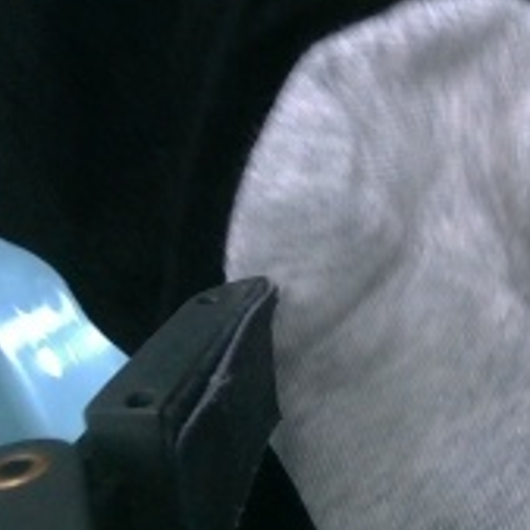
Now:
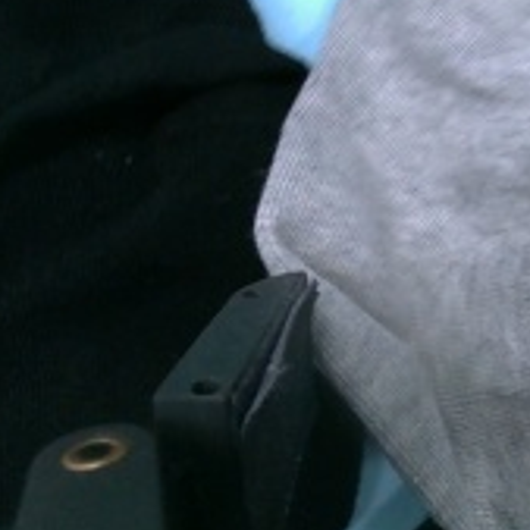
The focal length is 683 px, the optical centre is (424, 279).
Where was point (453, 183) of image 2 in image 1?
out of view
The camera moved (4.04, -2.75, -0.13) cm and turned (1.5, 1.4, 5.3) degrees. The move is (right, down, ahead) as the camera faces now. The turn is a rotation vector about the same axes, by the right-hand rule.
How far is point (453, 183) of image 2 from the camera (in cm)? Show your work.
Same point in image 1: out of view, so can't triangulate
Depth by eye ≈ 11.0 cm
